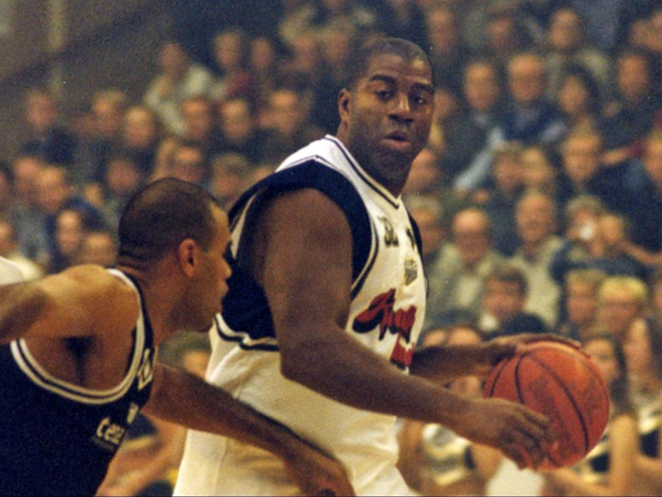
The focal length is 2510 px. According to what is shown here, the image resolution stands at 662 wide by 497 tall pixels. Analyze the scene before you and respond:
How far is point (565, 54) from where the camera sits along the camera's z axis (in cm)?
1501

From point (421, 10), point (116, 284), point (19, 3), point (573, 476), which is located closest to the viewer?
point (116, 284)

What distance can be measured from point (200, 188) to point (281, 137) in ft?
33.5

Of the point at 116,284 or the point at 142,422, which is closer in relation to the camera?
the point at 116,284

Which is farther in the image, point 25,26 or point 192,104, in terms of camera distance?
point 25,26

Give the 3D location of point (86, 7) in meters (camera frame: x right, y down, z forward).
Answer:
(-2.04, -2.01, 20.92)

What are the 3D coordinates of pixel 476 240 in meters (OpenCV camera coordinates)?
(0.80, -0.04, 13.85)

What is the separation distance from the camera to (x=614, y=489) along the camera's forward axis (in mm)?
11157

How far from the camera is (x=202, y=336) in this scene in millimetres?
13160

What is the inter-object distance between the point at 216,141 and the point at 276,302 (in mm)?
10454

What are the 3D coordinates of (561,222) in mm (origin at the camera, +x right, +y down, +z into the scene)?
(1243, -138, 13517)

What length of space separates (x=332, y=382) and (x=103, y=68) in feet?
48.7

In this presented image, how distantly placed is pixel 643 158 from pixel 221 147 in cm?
364

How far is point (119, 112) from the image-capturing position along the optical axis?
18.1 m

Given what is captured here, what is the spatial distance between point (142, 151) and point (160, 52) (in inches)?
94.7

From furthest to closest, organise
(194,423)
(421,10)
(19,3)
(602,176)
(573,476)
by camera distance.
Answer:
(19,3) > (421,10) > (602,176) > (573,476) > (194,423)

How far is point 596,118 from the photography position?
14.3 m

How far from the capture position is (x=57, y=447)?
218 inches

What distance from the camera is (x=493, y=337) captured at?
12.9 metres

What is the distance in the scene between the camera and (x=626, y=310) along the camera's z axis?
1215 centimetres

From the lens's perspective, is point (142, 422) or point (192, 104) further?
point (192, 104)

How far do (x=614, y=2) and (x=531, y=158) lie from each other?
1.64 meters

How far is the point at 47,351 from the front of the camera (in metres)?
5.39
